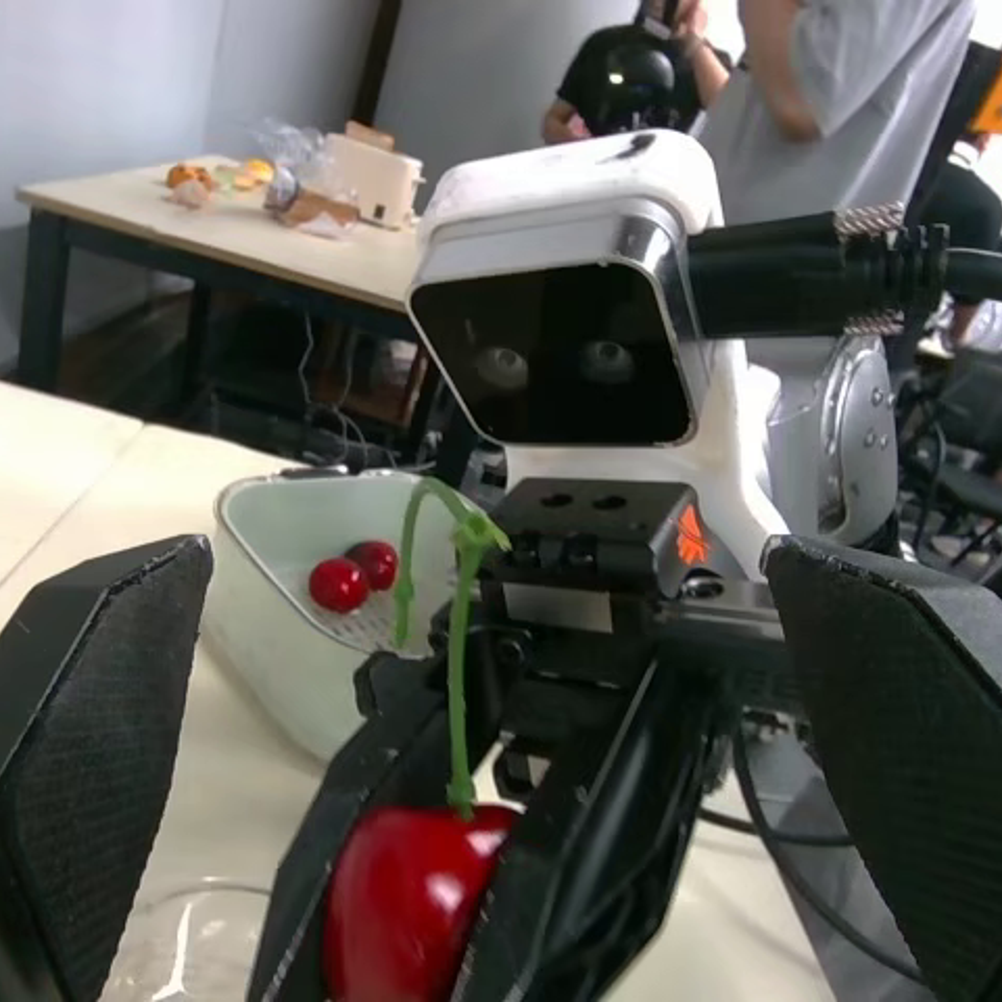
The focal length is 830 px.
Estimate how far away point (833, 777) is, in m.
0.09
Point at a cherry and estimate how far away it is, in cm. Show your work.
Location: (339, 585)
Endpoints: (309, 585), (368, 585)
Size in pixels = 368 - 309 = 59 px
Real size ≈ 3.0 cm
Distance from the camera = focal length · real size / size in pixels = 830 · 3.0 / 59 = 42.2 cm
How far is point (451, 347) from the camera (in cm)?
14.1
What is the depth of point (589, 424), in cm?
14.4
